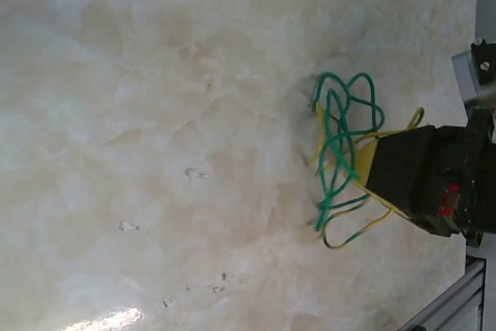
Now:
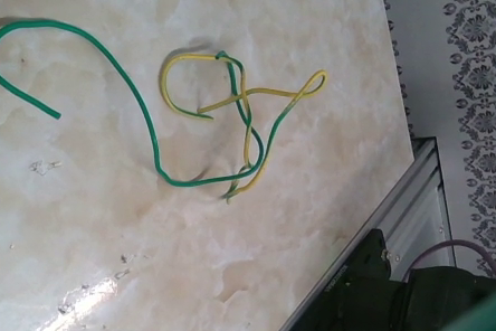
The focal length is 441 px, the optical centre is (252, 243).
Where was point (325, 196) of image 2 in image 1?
[388, 280]
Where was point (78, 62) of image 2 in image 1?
[245, 100]
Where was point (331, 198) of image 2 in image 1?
[392, 284]
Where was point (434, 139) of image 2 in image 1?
[484, 260]
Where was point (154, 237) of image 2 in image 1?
[252, 266]
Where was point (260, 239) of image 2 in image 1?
[329, 300]
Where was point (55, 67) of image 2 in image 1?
[228, 98]
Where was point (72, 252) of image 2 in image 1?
[189, 254]
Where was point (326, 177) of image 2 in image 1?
[393, 263]
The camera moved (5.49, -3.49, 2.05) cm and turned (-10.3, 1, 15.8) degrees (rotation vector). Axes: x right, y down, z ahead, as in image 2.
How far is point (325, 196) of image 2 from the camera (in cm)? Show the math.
In image 1: (388, 280)
Lens distortion: small
Without the rotation = (388, 280) rotated by (10.3, -1, -15.8) degrees = (375, 164)
Shift in x = 375 − 325 = 50 px
Pixels from centre = 375 − 252 = 123 px
Depth = (focal length × move right − pixels from centre × move ahead) / shift = (441 × 5.49 − 123 × 2.05) / 50 = (2421.09 − 252.15) / 50 = 2168.94 / 50 = 43.4 cm
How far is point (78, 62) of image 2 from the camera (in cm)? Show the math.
In image 1: (245, 100)
Lens distortion: small
Without the rotation = (245, 100) rotated by (10.3, -1, -15.8) degrees = (183, 16)
Shift in x = 183 − 78 = 105 px
Pixels from centre = 183 − 252 = -69 px
Depth = (focal length × move right − pixels from centre × move ahead) / shift = (441 × 5.49 − (-69) × 2.05) / 105 = (2421.09 − (-141.45)) / 105 = 2562.54 / 105 = 24.4 cm
